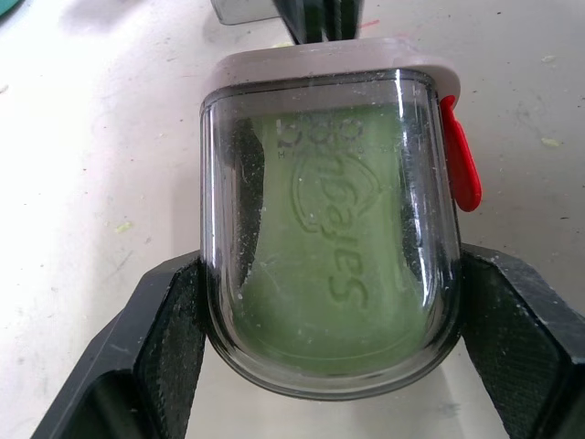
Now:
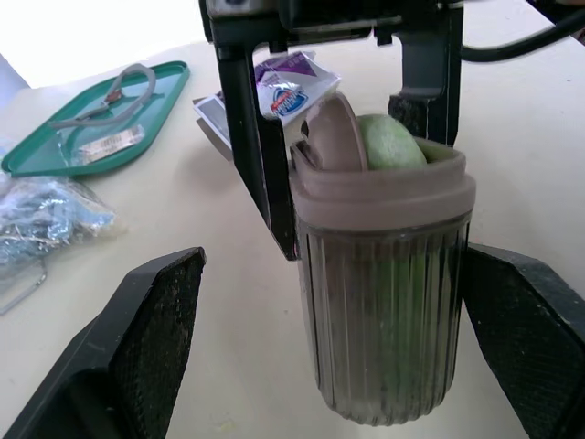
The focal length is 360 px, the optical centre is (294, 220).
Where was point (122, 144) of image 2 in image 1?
out of view
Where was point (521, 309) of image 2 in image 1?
on the gripper
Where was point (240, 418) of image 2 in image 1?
[141, 220]
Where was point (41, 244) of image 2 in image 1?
out of view
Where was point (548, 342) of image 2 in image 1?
on the gripper
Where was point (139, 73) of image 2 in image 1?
out of view
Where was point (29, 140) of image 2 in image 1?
out of view
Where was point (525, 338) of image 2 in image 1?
on the gripper
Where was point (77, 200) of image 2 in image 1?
out of view
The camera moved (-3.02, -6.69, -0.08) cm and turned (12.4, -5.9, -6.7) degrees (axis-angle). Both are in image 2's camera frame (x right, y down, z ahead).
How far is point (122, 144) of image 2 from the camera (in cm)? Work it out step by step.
Same point in image 1: out of view, so can't triangulate
Estimated depth ≈ 38.6 cm
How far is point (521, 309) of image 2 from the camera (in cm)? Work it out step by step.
Same point in image 1: it moves with the camera, so can't triangulate
Estimated depth ≈ 6.8 cm
